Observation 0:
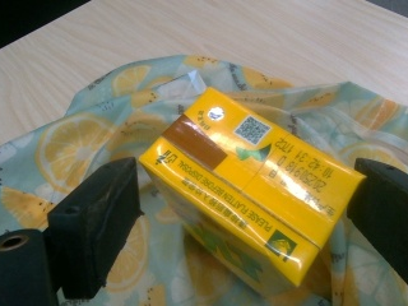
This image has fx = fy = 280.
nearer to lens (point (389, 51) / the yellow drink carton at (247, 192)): The yellow drink carton at (247, 192).
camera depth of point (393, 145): 19.1 centimetres.
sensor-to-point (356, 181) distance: 8.4 centimetres.
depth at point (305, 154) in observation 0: 8.9 centimetres.
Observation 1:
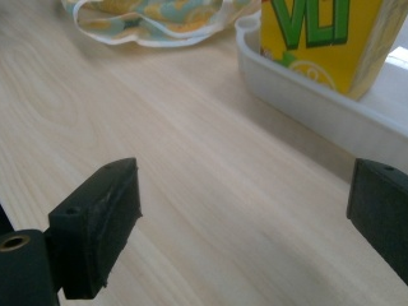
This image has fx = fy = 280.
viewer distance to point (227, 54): 22.2 centimetres.
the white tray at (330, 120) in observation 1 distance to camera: 14.9 centimetres.
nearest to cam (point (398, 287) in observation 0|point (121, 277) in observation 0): Point (398, 287) in observation 0.
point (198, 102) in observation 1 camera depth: 19.9 centimetres.
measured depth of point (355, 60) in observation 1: 13.1 centimetres.
